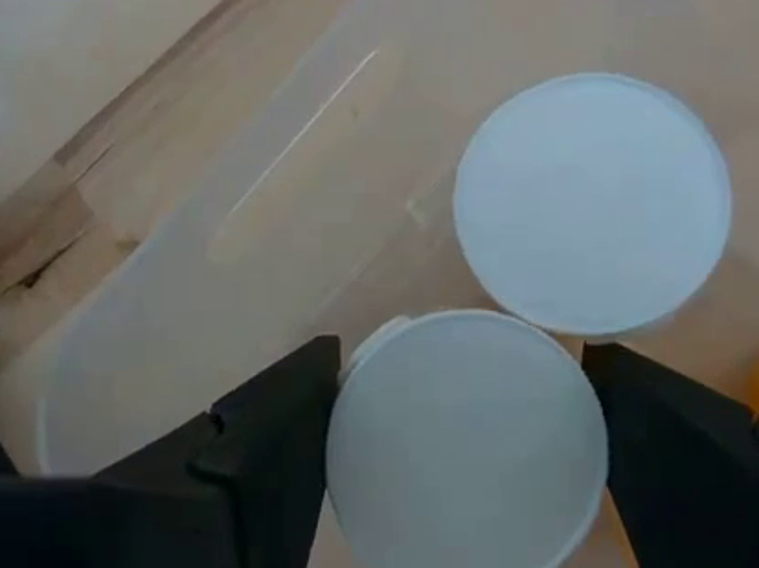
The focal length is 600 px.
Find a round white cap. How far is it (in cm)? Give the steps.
Pixel: (469, 425)
Endpoints: (327, 452), (604, 447)
Span in the image = √((604 - 327)² + (452 - 447)²) = 277 px
Real span ≈ 4.2 cm
Distance = focal length × real span / span in the image = 600 × 4.2 / 277 = 9.1 cm
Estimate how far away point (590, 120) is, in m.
0.094
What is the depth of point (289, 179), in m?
0.190
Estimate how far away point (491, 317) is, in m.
0.092
